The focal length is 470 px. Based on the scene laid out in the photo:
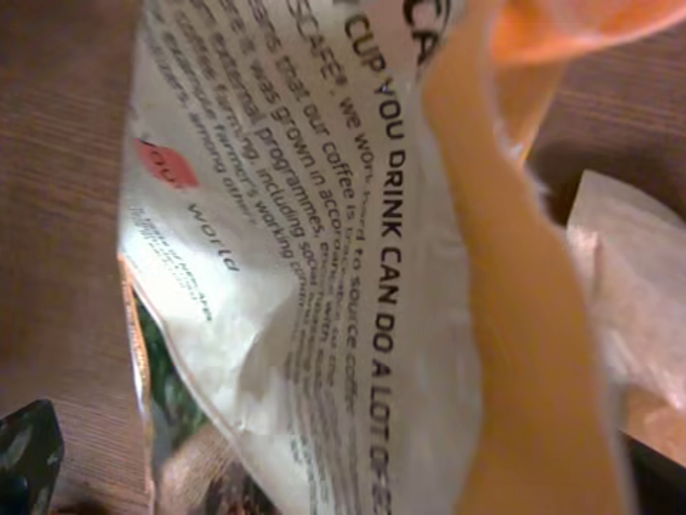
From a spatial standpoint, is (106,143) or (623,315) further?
(106,143)

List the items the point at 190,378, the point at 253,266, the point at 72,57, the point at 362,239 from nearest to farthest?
the point at 362,239
the point at 253,266
the point at 190,378
the point at 72,57

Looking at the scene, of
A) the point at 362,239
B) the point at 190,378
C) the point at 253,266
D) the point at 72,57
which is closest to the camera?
the point at 362,239

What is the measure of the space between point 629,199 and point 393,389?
17.8 cm

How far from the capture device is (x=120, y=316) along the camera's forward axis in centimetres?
23.1

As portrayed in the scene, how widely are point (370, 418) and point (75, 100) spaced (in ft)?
0.728

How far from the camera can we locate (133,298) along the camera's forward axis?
14.7 centimetres

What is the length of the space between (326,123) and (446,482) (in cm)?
5.2

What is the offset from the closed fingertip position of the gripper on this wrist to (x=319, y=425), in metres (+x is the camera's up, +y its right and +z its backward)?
(0.004, 0.004, 0.011)

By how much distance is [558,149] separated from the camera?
219 mm

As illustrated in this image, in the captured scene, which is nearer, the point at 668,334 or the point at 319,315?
the point at 319,315

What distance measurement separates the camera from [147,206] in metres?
0.103

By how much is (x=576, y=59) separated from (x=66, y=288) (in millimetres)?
268

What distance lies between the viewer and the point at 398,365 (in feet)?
0.224

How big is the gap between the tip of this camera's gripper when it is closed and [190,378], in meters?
0.051

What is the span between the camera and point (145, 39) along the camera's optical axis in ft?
0.227

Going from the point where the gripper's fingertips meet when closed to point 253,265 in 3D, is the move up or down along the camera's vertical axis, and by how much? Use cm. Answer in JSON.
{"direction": "up", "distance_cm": 3.3}

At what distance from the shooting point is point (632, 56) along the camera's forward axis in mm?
213

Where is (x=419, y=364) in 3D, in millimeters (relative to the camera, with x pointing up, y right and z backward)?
(-15, 11, -66)

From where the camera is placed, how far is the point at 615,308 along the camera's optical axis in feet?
0.608

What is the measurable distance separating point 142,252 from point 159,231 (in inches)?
0.85

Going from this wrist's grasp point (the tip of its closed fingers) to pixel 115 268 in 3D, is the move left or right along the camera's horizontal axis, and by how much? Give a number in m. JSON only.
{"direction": "left", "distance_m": 0.108}

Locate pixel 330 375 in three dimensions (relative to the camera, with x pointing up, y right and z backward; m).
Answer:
(-0.020, -0.002, -0.079)

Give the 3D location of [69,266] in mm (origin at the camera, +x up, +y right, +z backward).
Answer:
(-5, -141, -227)

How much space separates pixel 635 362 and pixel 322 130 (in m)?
0.172

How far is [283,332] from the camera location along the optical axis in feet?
0.312

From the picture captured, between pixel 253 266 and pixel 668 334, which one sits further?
pixel 668 334
